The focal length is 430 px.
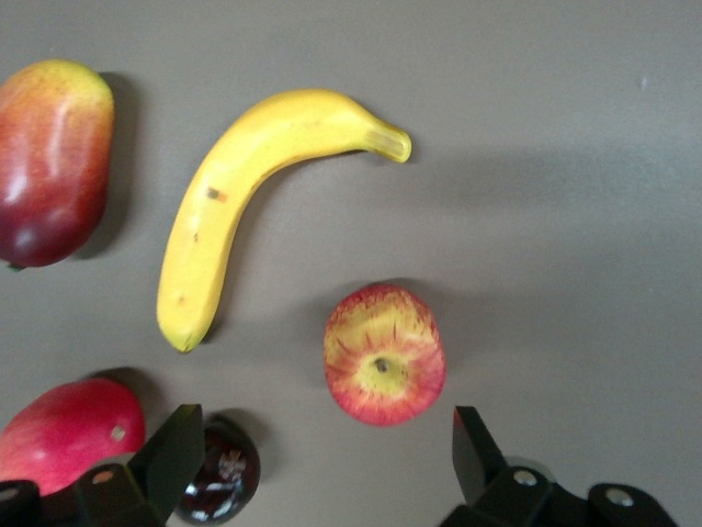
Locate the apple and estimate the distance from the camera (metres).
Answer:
[384, 355], 0.218 metres

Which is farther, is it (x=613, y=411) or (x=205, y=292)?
(x=613, y=411)

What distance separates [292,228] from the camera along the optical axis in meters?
0.270

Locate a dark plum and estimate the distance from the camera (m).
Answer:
[221,472], 0.254 m

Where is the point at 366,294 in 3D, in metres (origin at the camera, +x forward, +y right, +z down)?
(0.245, 0.007, 0.015)

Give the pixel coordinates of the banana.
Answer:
(248, 198)

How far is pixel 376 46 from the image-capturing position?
0.809 feet

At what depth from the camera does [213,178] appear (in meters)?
0.229

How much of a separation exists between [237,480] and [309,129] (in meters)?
0.211

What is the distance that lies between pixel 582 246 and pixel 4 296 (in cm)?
38.6

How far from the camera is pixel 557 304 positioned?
0.267 meters

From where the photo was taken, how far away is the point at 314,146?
23.2 centimetres

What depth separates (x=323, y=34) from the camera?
0.812 feet

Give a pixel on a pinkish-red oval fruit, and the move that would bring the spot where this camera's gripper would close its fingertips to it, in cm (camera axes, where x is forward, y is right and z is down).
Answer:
(68, 433), offset (7.5, -15.2, 3.1)

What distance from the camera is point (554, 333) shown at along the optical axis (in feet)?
0.890

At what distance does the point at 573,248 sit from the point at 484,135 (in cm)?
8.8

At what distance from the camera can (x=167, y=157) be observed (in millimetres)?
267

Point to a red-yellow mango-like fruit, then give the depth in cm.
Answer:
[49,160], 22.2 cm

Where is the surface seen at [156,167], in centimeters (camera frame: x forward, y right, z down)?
(26.9, -12.6, -6.4)

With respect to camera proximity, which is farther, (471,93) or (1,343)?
(1,343)

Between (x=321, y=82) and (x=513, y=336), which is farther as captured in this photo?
(x=513, y=336)

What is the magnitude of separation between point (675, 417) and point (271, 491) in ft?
0.919
